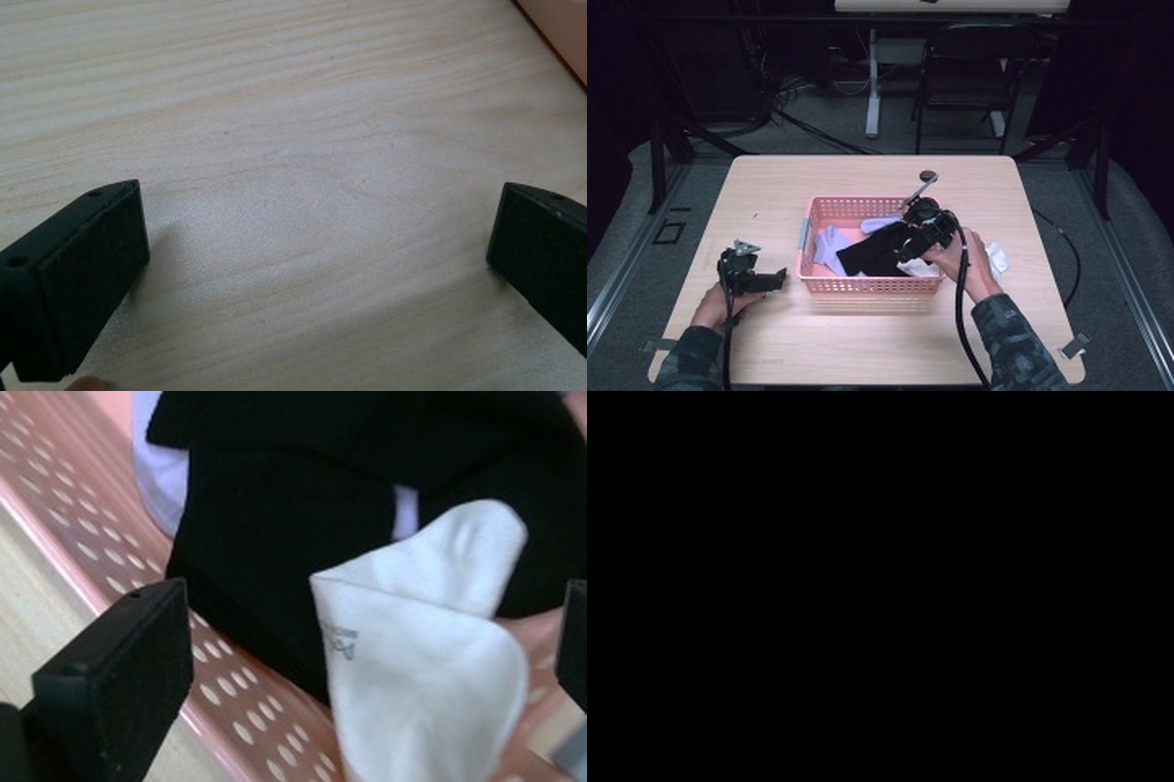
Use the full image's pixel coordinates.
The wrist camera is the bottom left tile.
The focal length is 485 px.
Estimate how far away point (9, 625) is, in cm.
22.2
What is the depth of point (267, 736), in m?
0.16
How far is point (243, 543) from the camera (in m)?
0.19
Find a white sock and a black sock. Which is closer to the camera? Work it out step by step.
White sock: at (430, 652), depth ~ 16.9 cm
Black sock: at (363, 485), depth ~ 19.8 cm
Comparison: 16.9 < 19.8
Closer: white sock
